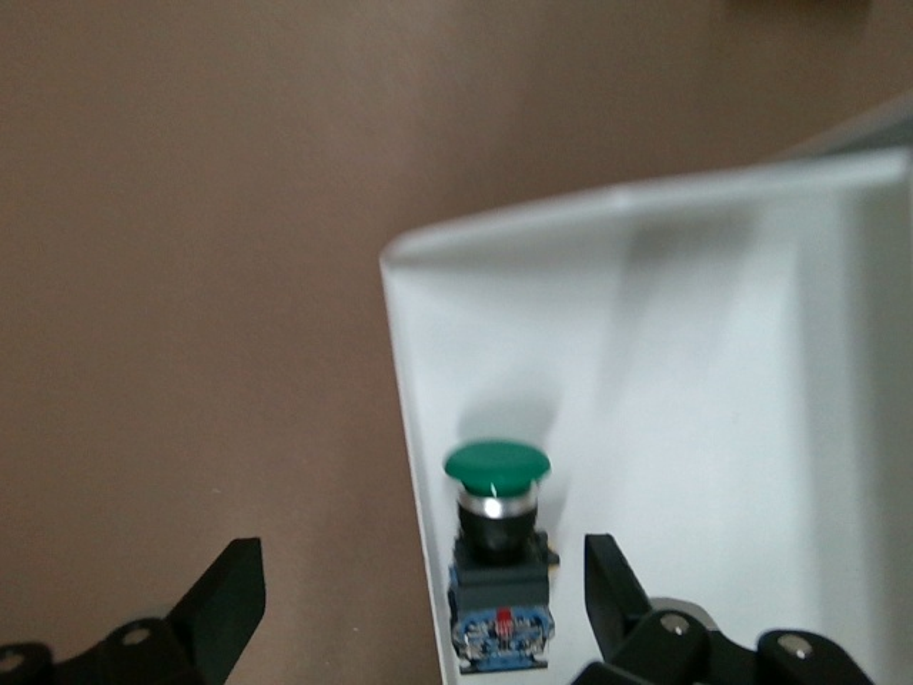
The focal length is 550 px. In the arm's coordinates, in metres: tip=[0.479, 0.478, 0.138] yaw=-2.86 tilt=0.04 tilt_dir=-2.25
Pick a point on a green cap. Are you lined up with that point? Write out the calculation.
Green cap: at (490, 467)
Going straight down, the gripper lands at: (428, 434)
Gap right in the image ≈ 0.028 m
Gap up in the image ≈ -0.004 m
Image right, in the arm's axes = (cos(yaw), sin(yaw)) = (cos(-2.86), sin(-2.86)) = (-0.961, -0.278)
Image up, in the arm's axes = (-sin(yaw), cos(yaw)) = (0.278, -0.961)
Move = gap right · image right + gap up · image up = 0.028 · (-0.961, -0.278) + (-0.004) · (0.278, -0.961) = (-0.028, -0.004) m
New position = tip + move = (0.479, 0.478) + (-0.028, -0.004) = (0.451, 0.474) m
Distance to move = √((-0.028)² + (-0.004)²) = 0.028 m
Lined up (within 0.02 m)? 0.028 ≥ 0.02, so no
